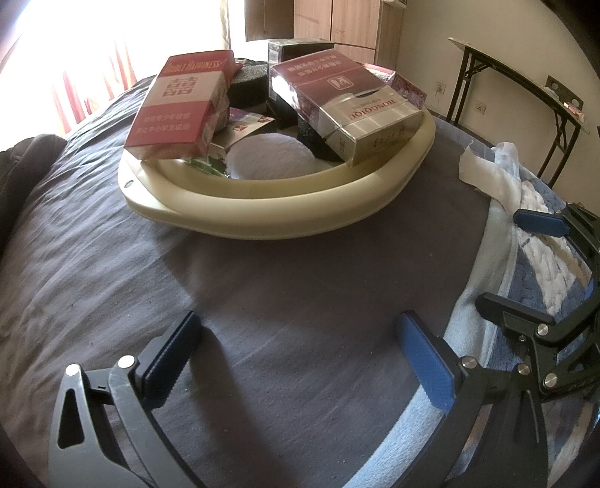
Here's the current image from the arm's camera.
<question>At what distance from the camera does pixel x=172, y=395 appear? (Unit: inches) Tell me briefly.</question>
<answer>The distance from the camera to pixel x=172, y=395 is 3.4 inches.</answer>
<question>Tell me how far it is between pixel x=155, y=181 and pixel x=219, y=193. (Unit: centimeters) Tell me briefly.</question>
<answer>distance from pixel x=155, y=181 to pixel x=219, y=193 is roughly 4.0 centimeters</answer>
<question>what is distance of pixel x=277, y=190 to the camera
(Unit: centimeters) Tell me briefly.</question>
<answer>The z-distance from the camera to pixel x=277, y=190 is 11.4 centimeters.</answer>
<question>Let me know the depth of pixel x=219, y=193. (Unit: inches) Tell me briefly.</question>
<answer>Pixel x=219, y=193 lies at roughly 4.5 inches from the camera.</answer>
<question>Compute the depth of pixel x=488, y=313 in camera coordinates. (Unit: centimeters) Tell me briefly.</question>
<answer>Looking through the camera, pixel x=488, y=313 is about 9.4 centimeters away.</answer>
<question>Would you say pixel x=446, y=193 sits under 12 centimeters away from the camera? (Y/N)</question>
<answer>N</answer>
